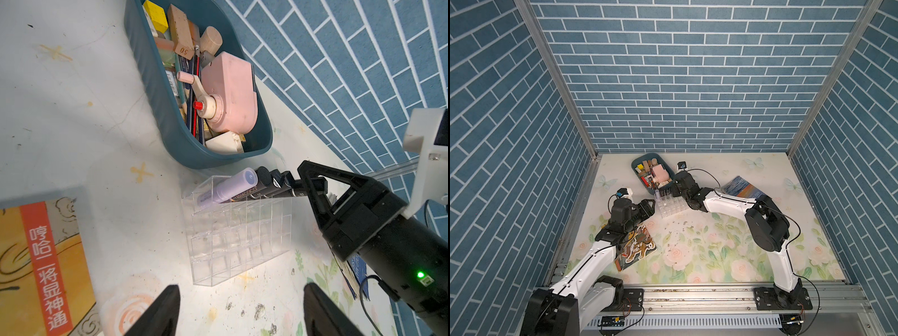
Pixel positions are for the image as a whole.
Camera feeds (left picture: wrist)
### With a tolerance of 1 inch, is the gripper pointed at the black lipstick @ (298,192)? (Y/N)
N

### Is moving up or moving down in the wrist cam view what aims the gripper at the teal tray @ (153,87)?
up

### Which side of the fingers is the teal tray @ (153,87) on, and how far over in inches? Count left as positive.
3.9

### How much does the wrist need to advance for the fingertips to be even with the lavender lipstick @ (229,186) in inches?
3.6

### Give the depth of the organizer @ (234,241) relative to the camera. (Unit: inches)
10.4

